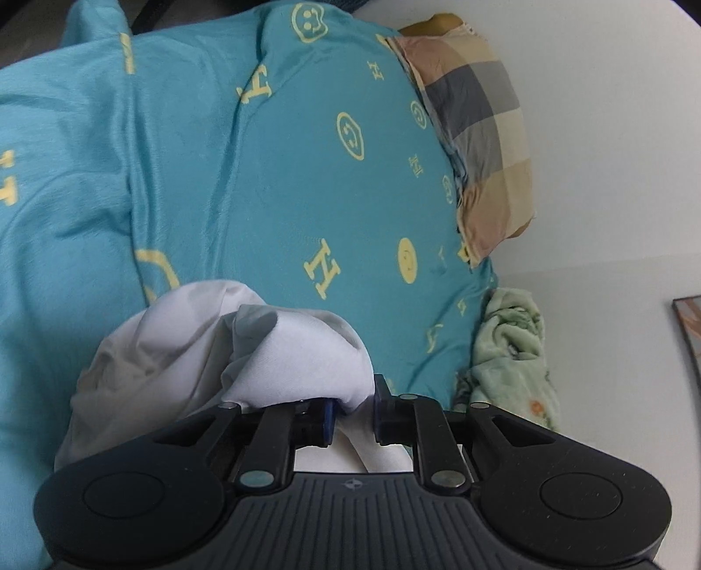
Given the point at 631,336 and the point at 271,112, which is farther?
the point at 631,336

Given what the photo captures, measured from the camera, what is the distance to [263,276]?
0.884 ft

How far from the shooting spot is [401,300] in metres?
0.490

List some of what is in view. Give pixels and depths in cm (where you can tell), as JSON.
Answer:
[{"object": "teal bedsheet", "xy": [272, 176], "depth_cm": 28.2}, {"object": "white garment", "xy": [228, 355]}, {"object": "green fleece blanket", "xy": [513, 351]}, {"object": "checked pillow", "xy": [478, 132], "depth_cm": 79.6}]

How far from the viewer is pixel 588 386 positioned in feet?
2.826

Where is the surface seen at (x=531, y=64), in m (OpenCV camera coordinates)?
(0.607, -0.830, 0.765)

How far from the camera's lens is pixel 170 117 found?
190mm

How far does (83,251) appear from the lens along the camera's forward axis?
0.140 meters

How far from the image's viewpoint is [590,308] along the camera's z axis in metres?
1.062

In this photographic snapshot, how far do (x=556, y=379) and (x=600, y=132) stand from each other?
3.028ft

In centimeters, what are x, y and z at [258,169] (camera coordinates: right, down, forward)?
(-8.5, -12.3, 26.7)

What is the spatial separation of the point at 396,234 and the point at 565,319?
0.996 meters

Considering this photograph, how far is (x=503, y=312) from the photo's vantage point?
2.829 ft

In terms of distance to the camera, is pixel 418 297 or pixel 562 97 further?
pixel 562 97

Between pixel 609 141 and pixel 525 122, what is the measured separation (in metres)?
0.355

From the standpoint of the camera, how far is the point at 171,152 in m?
0.191

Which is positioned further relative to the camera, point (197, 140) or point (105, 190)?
point (197, 140)

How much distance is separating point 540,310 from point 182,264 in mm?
1341
